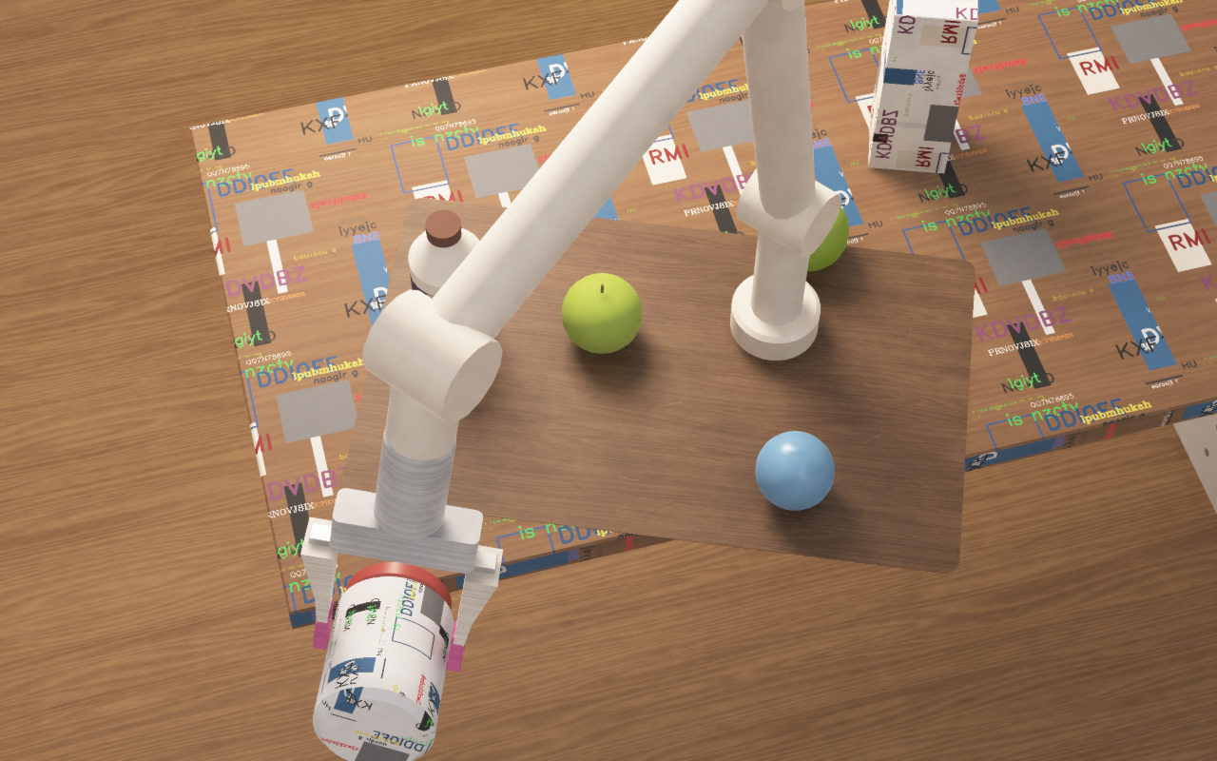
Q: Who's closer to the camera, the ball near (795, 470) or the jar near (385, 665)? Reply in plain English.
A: Pretty sure it's the jar.
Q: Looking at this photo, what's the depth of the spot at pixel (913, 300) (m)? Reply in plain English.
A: 1.90m.
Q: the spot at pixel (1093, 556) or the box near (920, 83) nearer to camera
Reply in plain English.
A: Closer: the box near (920, 83)
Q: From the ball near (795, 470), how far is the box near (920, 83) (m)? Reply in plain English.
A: 0.39m
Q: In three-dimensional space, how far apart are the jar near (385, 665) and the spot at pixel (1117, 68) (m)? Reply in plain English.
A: ~1.02m
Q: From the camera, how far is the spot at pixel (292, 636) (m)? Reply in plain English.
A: The camera is 2.61m from the spot at pixel (292, 636).
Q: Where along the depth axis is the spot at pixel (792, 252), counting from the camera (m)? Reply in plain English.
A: Close to 1.75m.
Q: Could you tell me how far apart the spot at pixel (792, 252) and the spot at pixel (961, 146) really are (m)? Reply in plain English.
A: About 0.33m apart.
